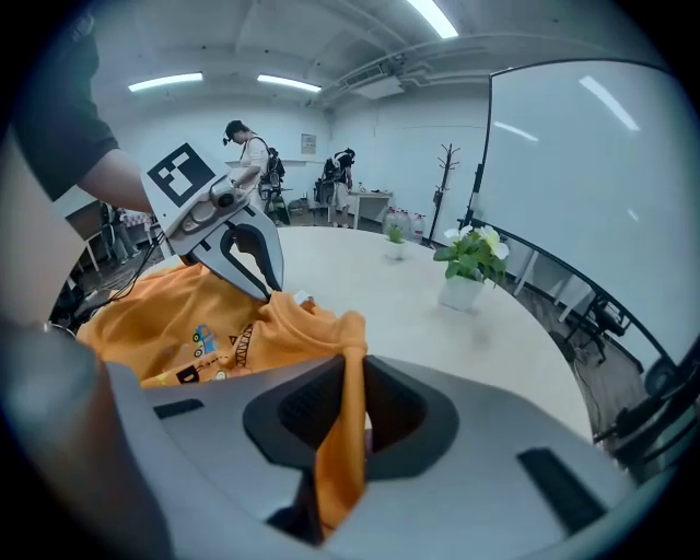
- What depth would a depth sensor at the camera report for the surface at (342, 146)?
- Looks like 3.7 m.
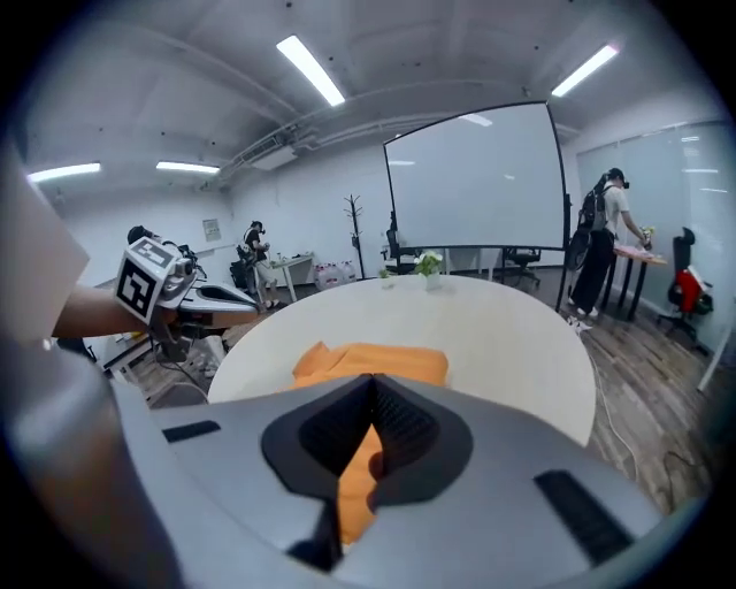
- What depth would a depth sensor at the camera report for the surface at (238, 241)?
- Looks like 3.9 m.
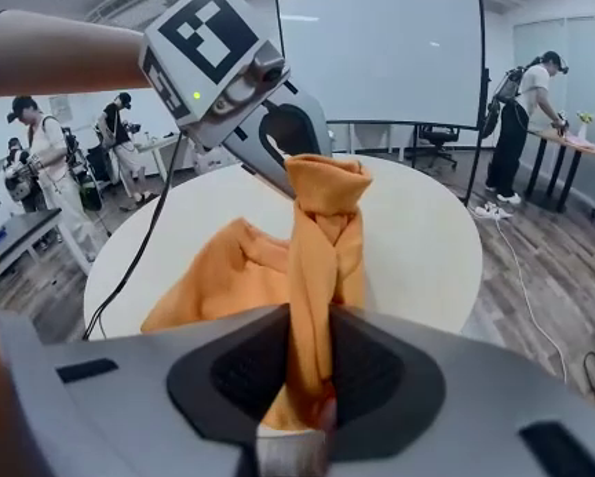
- What depth would a depth sensor at the camera report for the surface at (132, 290)?
- Looks like 0.3 m.
